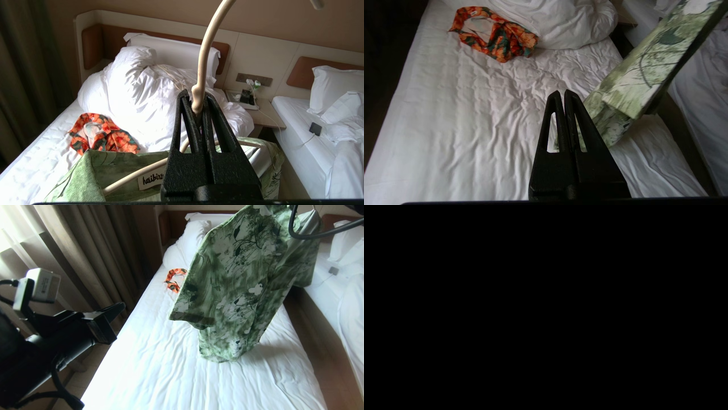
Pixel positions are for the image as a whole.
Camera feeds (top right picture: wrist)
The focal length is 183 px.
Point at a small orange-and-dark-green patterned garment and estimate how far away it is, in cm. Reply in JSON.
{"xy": [493, 32], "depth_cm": 85.9}
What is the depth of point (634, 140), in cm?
77.6
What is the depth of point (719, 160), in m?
1.09
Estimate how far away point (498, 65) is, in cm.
89.1
